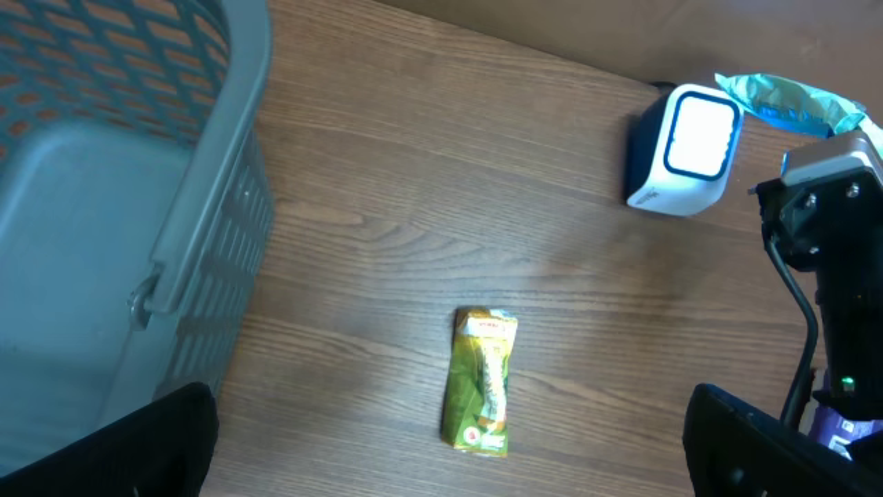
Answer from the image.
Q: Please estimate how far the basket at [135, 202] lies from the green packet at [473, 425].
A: ~15.2 inches
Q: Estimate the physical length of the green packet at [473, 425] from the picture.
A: 5.1 inches or so.
